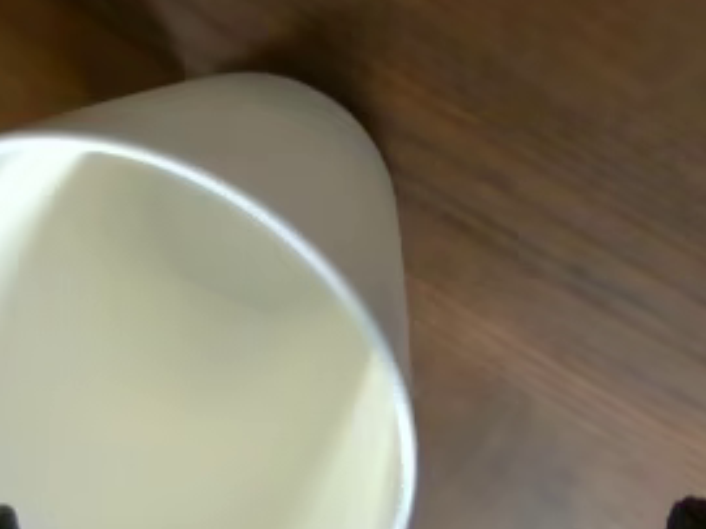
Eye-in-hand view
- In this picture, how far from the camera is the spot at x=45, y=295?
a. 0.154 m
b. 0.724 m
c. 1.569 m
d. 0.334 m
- a. 0.154 m
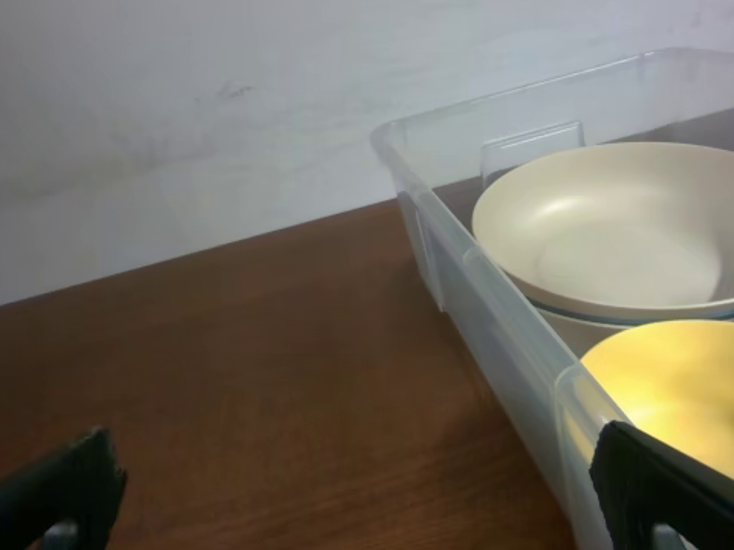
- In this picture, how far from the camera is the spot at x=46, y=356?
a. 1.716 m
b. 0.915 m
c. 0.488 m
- c. 0.488 m
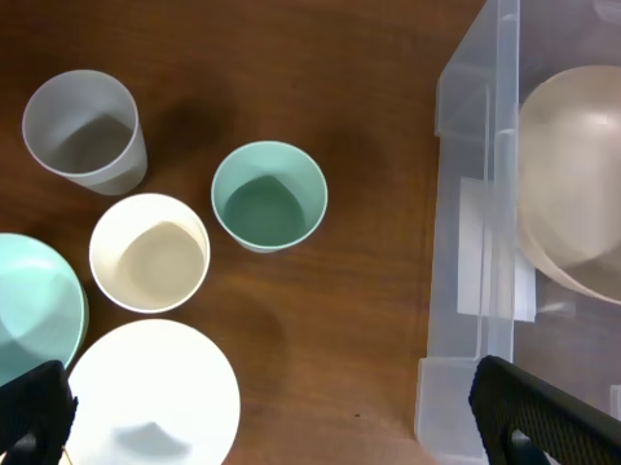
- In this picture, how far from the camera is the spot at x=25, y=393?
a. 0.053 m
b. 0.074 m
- b. 0.074 m
